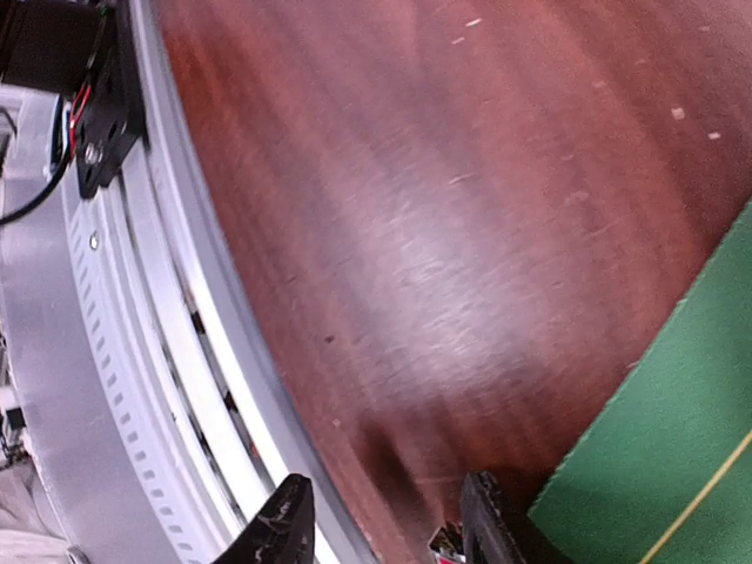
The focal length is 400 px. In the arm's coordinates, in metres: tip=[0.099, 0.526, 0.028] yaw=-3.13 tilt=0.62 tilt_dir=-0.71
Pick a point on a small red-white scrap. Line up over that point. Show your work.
Small red-white scrap: at (448, 543)
Going straight down, the gripper lands at: (407, 474)
Offset right in the image ≈ 0.013 m
Offset up in the image ≈ -0.022 m
Image right, in the arm's axes = (cos(yaw), sin(yaw)) = (cos(-3.13), sin(-3.13)) = (-1.000, -0.012)
Image up, in the arm's axes = (-sin(yaw), cos(yaw)) = (0.012, -1.000)
Move = offset right × image right + offset up × image up = 0.013 × (-1.000, -0.012) + (-0.022) × (0.012, -1.000) = (-0.013, 0.022) m
Goal = tip + move = (0.099, 0.526) + (-0.013, 0.022) = (0.086, 0.548) m
Length of the move = √((-0.013)² + 0.022²) = 0.026 m
Already lined up (within 0.02 m)? 0.026 ≥ 0.02, so no
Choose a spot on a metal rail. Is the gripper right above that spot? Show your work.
Metal rail: at (152, 388)
Going straight down, the gripper lands at: (407, 474)
Offset right in the image ≈ -0.123 m
Offset up in the image ≈ 0.006 m
Image right, in the arm's axes = (cos(yaw), sin(yaw)) = (cos(-3.13), sin(-3.13)) = (-1.000, -0.012)
Image up, in the arm's axes = (-sin(yaw), cos(yaw)) = (0.012, -1.000)
Move = offset right × image right + offset up × image up = -0.123 × (-1.000, -0.012) + 0.006 × (0.012, -1.000) = (0.123, -0.005) m
Goal = tip + move = (0.099, 0.526) + (0.123, -0.005) = (0.222, 0.521) m
Length of the move = √(0.123² + (-0.005)²) = 0.123 m
Lined up (within 0.02 m)? 0.123 ≥ 0.02, so no
